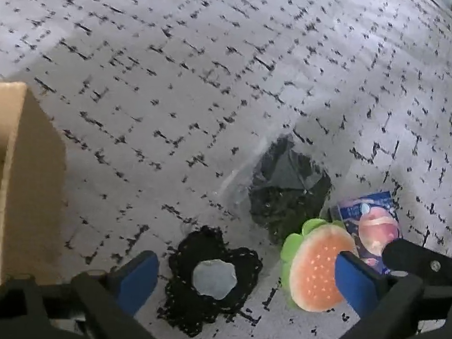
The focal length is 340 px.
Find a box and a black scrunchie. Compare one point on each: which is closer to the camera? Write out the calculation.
Box: at (11, 186), depth ≈ 12.8 cm
Black scrunchie: at (213, 279), depth ≈ 19.7 cm
Comparison: 12.8 < 19.7
Closer: box
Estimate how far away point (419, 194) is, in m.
0.29
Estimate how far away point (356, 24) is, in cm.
37.0
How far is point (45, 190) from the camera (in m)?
0.17
